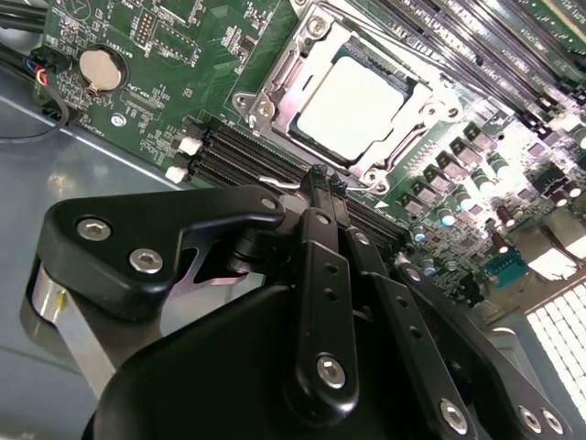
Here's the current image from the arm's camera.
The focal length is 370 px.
Query: Is the separation between the point at <405, 148> and the camera under 29 cm? (yes/no)
Result: yes
Query: Range to the point at <238, 310>, in cm? Reply in plain English.
Result: The camera is 7.6 cm from the point at <238, 310>.
Query: In this picture, how far from the camera is the point at <39, 194>, in cm? Reply in plain English.
Result: Its depth is about 16.3 cm.
Query: Estimate the real-world distance between the point at <536, 250> and the point at <39, 194>. Give it in cm. Reply in plain English.
Result: Close to 26.2 cm.
Query: If I'm looking through this camera, how far away is the point at <174, 170>, in cm? Reply in plain English.
Result: Roughly 19.6 cm.
Query: Which lies at a shorter distance from the camera: the point at <536, 250> or the point at <309, 228>? Reply in plain English.
Result: The point at <309, 228> is the nearer one.
